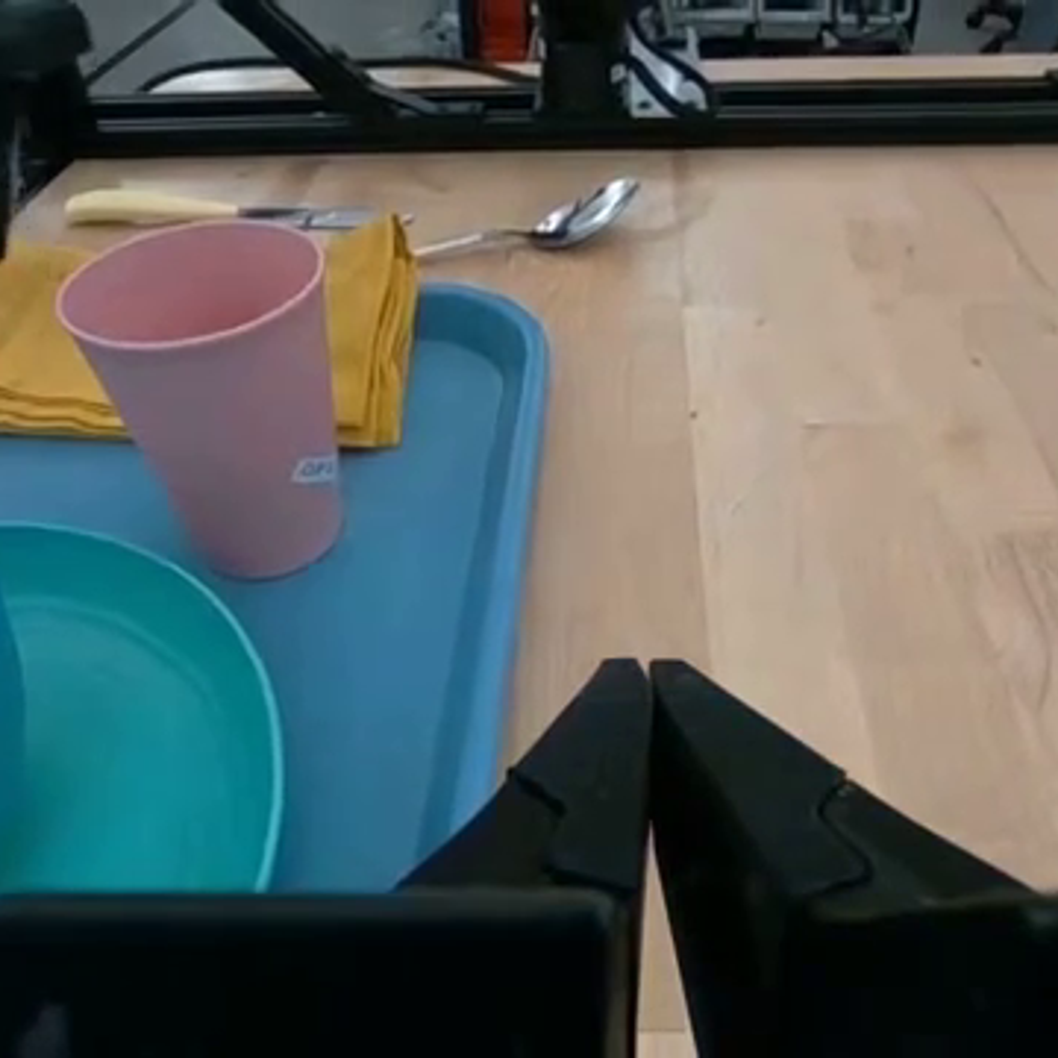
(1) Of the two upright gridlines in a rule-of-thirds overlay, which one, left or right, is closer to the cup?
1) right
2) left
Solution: 2)
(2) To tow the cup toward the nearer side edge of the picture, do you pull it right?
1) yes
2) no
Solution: 2)
